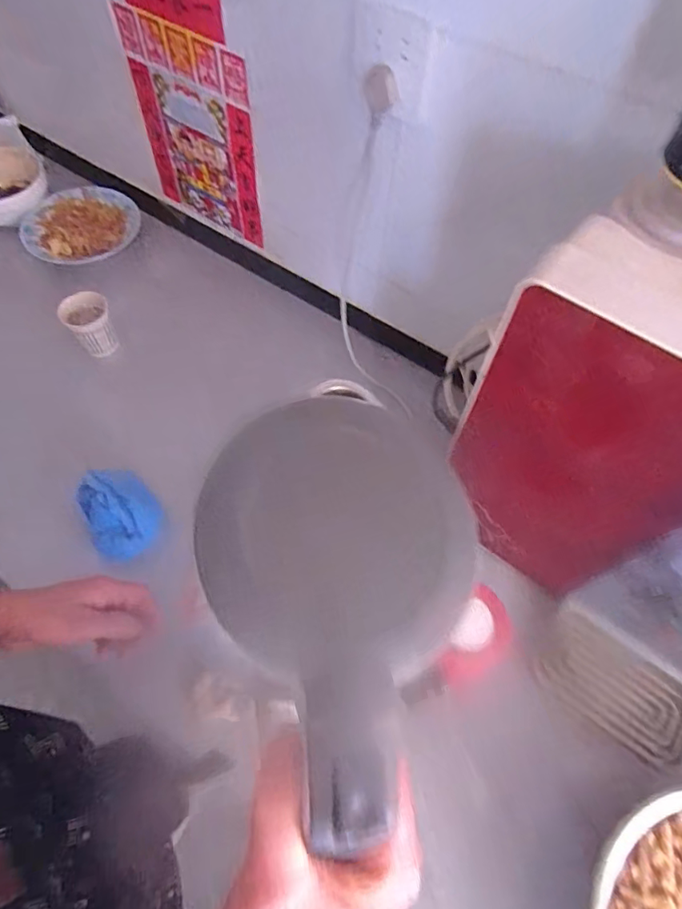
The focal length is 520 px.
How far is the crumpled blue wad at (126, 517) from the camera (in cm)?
63.6
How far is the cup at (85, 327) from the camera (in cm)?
81.3
